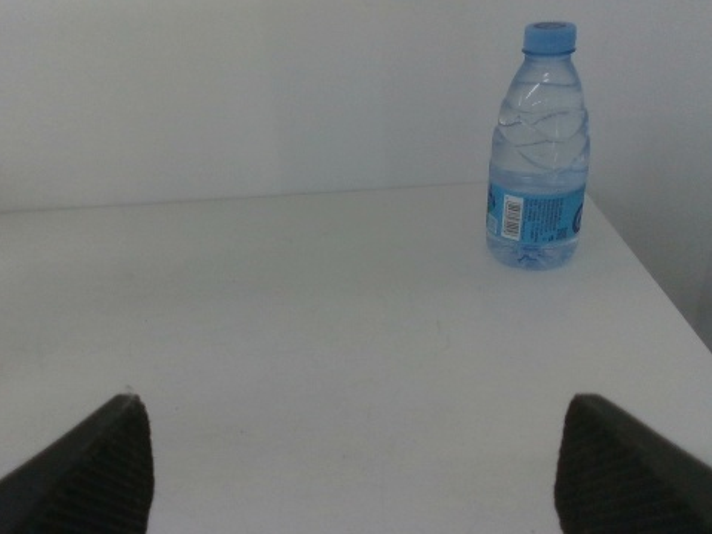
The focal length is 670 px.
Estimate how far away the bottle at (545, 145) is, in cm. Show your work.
True span ≈ 6.2 cm
Opposite edges: (493, 141), (589, 149)
Span in the image = √((589 - 493)² + (149 - 141)²) = 96 px
Distance = focal length · true span / span in the image = 670 · 6.2 / 96 = 43.3 cm
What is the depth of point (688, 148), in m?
0.61
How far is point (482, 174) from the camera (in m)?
0.63
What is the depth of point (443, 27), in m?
0.56
